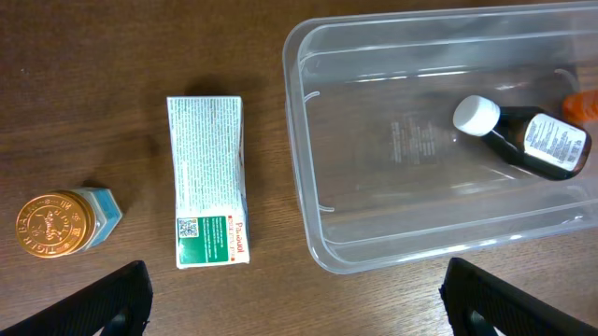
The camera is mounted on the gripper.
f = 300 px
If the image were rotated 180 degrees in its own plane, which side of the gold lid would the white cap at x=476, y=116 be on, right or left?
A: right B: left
B

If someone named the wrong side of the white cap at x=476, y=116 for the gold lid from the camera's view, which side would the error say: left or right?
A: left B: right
B

